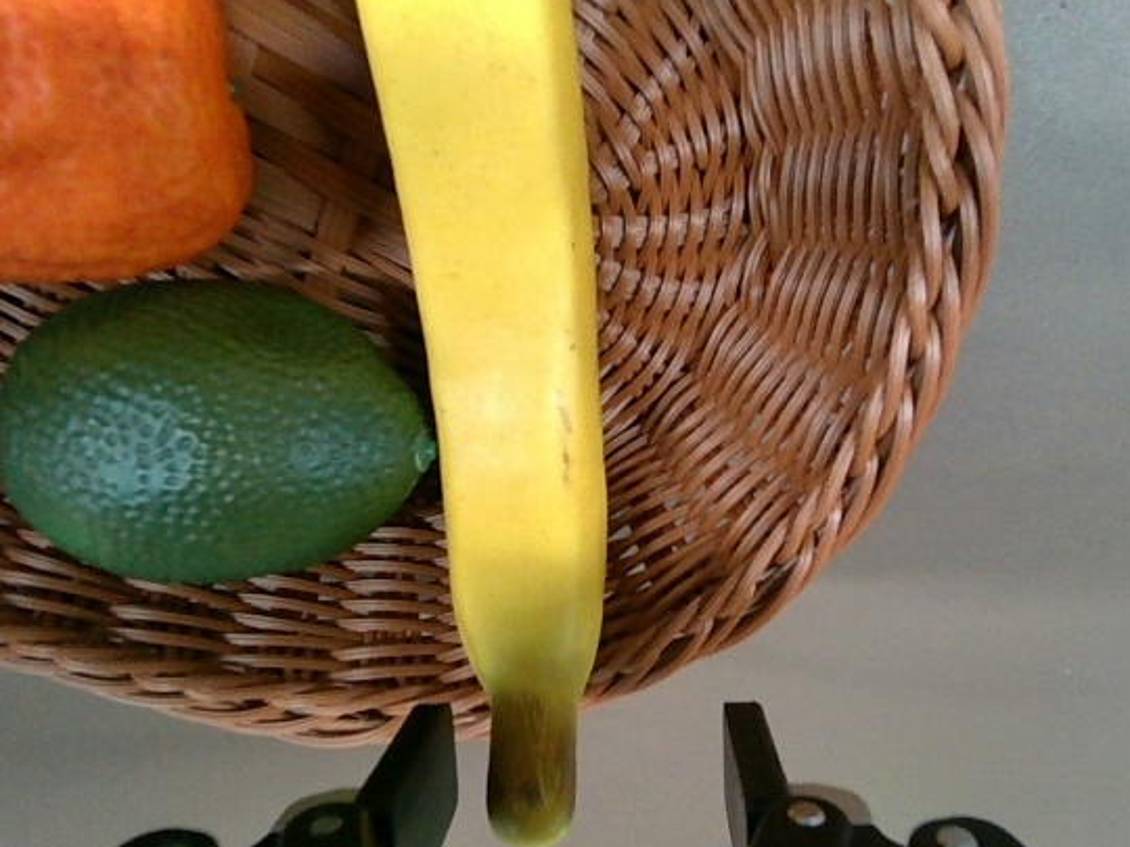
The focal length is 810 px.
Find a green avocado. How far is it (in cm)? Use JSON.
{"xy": [197, 433], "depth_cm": 15.3}
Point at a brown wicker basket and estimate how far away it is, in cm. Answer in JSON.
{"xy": [804, 362], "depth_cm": 17.4}
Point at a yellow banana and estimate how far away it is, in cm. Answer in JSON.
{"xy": [503, 256], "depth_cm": 15.4}
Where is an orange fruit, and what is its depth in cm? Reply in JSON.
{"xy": [91, 107], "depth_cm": 12.4}
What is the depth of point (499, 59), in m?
0.14
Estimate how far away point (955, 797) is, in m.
0.32
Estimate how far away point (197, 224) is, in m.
0.15
